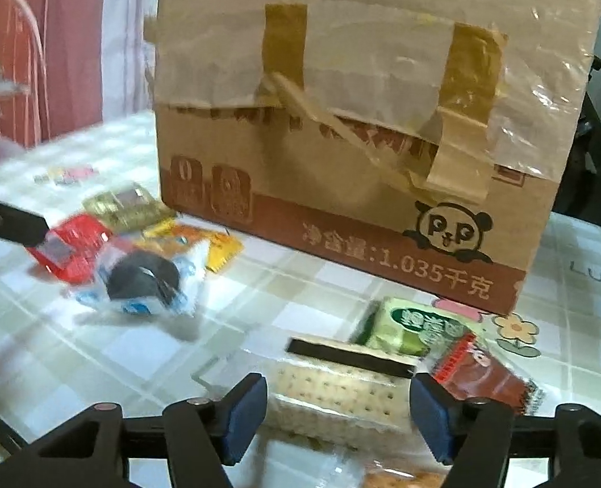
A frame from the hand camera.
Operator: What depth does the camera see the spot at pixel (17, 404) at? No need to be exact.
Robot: 17 centimeters
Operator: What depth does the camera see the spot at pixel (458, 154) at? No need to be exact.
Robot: 17 centimeters
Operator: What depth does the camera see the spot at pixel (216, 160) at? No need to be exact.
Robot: 30 centimeters
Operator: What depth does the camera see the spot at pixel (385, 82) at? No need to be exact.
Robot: 22 centimeters
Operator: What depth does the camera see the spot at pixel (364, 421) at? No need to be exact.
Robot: 15 centimeters
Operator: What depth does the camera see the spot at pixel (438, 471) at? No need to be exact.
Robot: 15 centimeters
